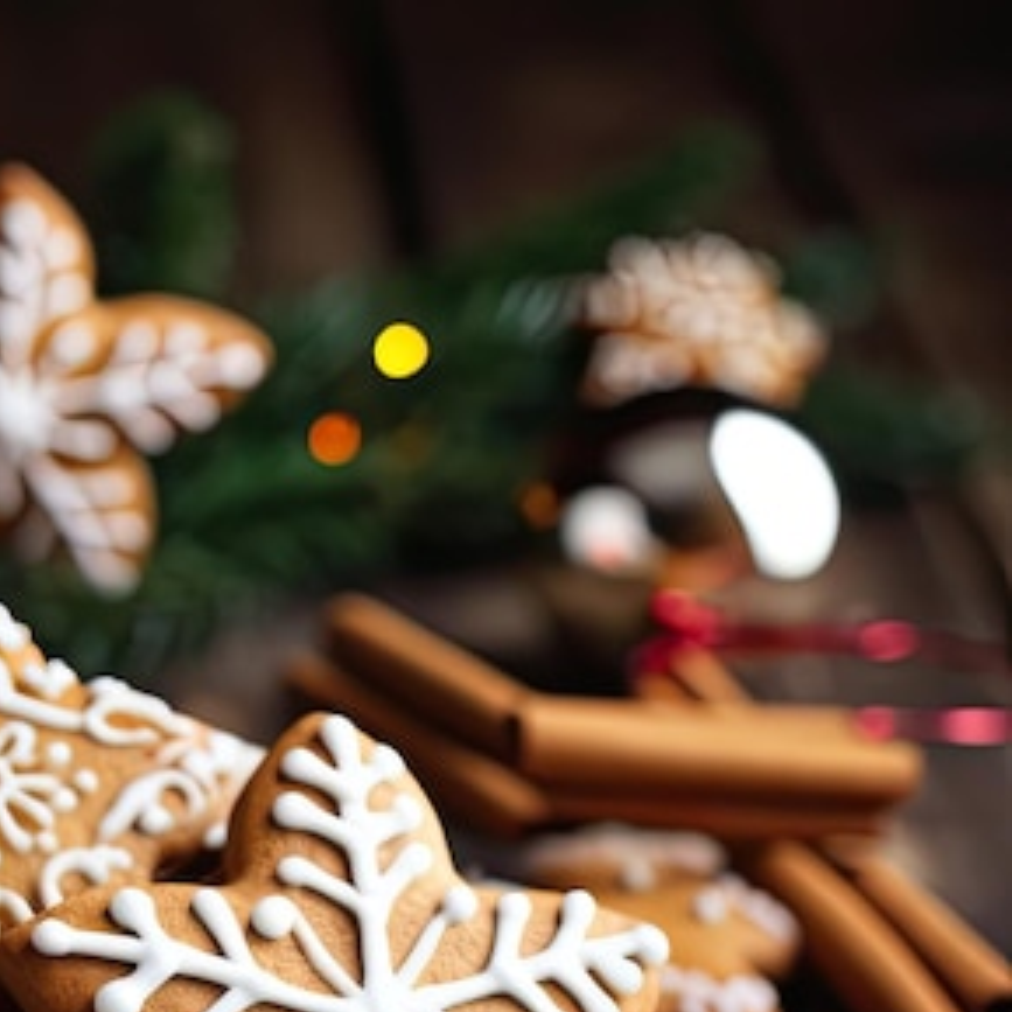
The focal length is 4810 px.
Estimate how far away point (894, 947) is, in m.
0.71
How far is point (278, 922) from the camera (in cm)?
57.2
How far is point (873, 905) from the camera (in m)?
0.72
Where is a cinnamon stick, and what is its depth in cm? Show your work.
Position in the image: (712, 751)
Opposite edges: (516, 733), (919, 768)
Span in the image = sqrt((919 - 516)^2 + (768 - 733)^2) = 405 px
Actual span: about 6.1 cm
Depth = focal length * actual span / span in the image = 4810 * 6.1 / 405 = 72.4 cm
